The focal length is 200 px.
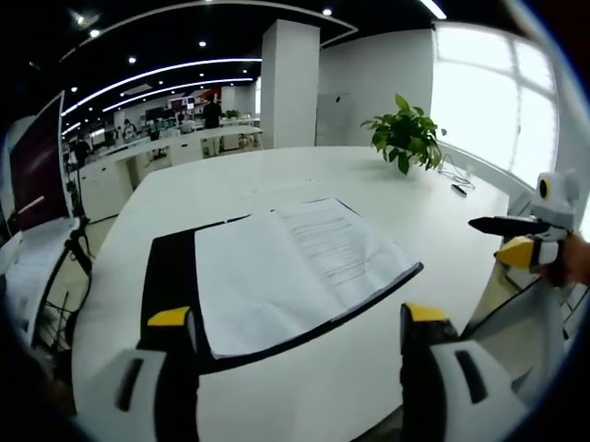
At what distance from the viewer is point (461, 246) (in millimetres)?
361

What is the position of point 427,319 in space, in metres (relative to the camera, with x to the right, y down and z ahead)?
(0.063, 0.048, 0.069)

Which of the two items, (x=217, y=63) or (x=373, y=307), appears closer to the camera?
(x=373, y=307)

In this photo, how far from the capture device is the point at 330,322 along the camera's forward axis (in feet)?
0.76

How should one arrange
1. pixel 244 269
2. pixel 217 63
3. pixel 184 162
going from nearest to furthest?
pixel 244 269 < pixel 184 162 < pixel 217 63

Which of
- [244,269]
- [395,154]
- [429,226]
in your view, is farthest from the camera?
[395,154]

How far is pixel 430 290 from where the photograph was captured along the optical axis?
0.26 meters

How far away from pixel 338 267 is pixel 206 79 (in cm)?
707.0

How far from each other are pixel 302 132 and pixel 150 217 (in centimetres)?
281.6

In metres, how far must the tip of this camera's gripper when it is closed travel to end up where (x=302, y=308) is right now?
0.14

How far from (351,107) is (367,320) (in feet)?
11.29

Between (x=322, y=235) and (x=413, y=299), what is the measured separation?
21.1 centimetres

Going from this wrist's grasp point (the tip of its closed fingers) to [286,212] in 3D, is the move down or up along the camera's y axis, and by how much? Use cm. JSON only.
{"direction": "up", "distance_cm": 7.9}

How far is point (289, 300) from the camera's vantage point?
25.4 centimetres

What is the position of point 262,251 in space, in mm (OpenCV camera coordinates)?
(-62, 55, 340)

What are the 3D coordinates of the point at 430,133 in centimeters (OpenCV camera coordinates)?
(62.3, -40.6, 67.8)

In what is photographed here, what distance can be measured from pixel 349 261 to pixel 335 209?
187 mm

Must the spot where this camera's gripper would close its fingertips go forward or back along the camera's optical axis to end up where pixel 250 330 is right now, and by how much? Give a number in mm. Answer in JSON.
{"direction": "forward", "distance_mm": 99}

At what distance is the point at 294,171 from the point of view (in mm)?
752

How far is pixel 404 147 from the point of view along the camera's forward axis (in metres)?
0.71

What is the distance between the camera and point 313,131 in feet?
9.58

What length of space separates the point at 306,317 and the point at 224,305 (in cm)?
11.6

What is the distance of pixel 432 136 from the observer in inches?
26.81

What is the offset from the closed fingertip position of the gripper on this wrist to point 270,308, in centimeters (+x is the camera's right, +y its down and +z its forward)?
(-4.0, 6.1, 12.7)

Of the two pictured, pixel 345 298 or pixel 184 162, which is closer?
pixel 345 298

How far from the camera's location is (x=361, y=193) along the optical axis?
0.59 meters

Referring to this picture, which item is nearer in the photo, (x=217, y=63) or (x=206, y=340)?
(x=206, y=340)
